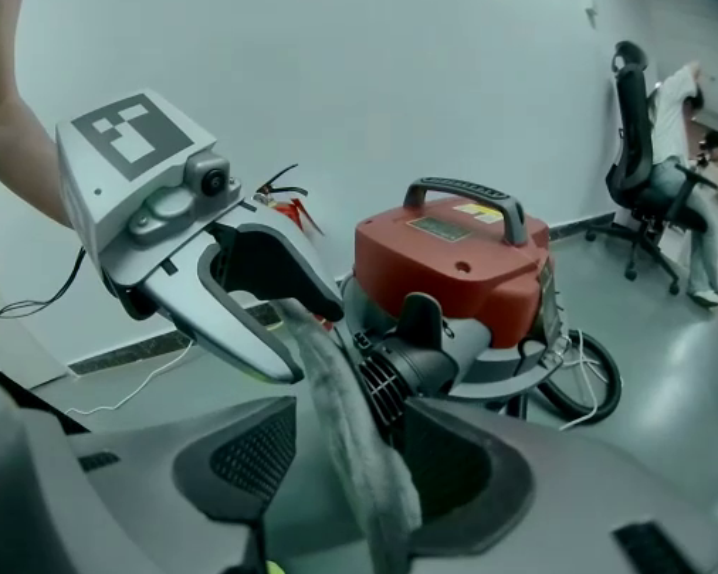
Q1. Let me check the distance from pixel (203, 226) to the connector seen at (409, 345). A rough figure will do. Don't use digits.
A1. sixteen centimetres

Q2. Pixel (199, 167) is how far from pixel (473, 206)? A rough figure will do. Don't use digits.
A2. thirty centimetres

Q3. So how far away from us is the connector seen at (409, 345) in this picture? A rough figure will do. Don't use digits.
A3. fifteen centimetres

Q4. i need the depth for pixel (473, 206)
A rough figure will do. Don't use digits.
A4. twenty-seven centimetres

Q5. the depth at pixel (203, 226)? A rough figure will do. Don't use digits.
A5. eleven centimetres

